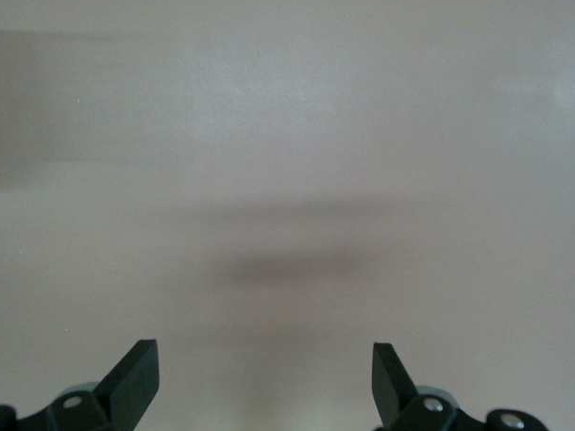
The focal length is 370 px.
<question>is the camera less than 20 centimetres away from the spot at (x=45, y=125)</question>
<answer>No.</answer>
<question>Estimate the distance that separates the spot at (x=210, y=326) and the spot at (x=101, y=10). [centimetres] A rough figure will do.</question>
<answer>49 centimetres.</answer>
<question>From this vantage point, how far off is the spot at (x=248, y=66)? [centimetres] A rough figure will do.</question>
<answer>52 centimetres.</answer>
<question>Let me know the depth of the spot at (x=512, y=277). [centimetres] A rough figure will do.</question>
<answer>60 centimetres.</answer>
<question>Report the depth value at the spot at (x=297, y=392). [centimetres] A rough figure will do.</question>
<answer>62 centimetres.</answer>
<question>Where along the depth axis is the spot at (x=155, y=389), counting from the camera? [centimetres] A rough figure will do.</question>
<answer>16 centimetres.</answer>
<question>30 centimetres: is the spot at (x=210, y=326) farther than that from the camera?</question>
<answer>Yes.</answer>
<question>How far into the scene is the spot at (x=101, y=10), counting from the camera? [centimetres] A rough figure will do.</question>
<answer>50 centimetres.</answer>
